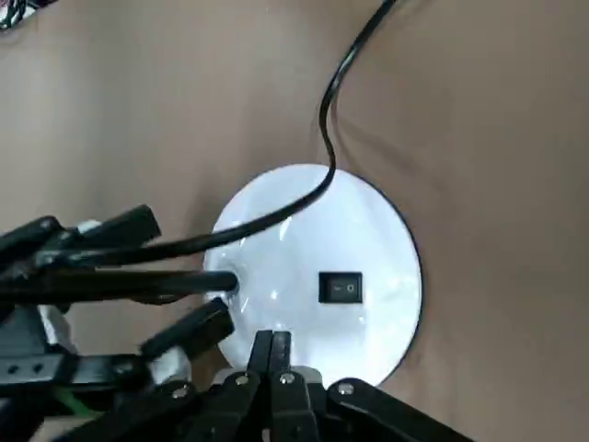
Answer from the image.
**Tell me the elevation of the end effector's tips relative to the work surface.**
Approximately 5.6 centimeters.

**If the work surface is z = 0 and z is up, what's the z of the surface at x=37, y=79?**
Approximately 0.0 centimeters.

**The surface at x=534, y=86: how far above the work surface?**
Approximately 0.0 centimeters.

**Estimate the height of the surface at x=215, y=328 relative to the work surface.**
Approximately 4.4 centimeters.

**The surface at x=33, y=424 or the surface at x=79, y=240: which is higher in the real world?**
The surface at x=33, y=424.

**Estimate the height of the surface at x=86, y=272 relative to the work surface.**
Approximately 10.1 centimeters.

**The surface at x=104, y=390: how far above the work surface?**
Approximately 9.5 centimeters.

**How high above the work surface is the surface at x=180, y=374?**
Approximately 6.8 centimeters.

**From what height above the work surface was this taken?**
Approximately 19.4 centimeters.

